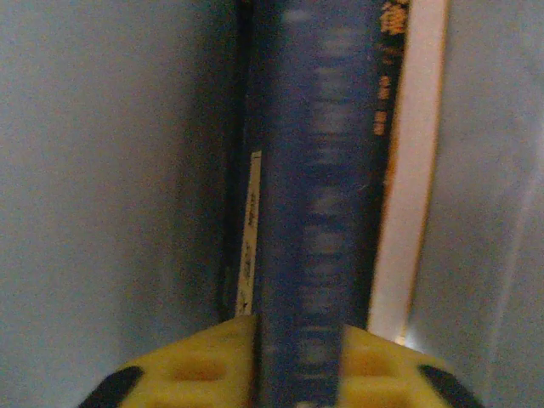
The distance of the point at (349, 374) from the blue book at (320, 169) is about 0.046m.
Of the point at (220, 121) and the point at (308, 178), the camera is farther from the point at (220, 121).
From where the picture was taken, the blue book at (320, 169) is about 0.049m away.
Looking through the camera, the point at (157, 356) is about 0.067m away.
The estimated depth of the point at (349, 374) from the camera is 0.069m.
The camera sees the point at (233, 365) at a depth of 0.064m.
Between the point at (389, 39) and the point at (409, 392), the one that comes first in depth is the point at (409, 392).
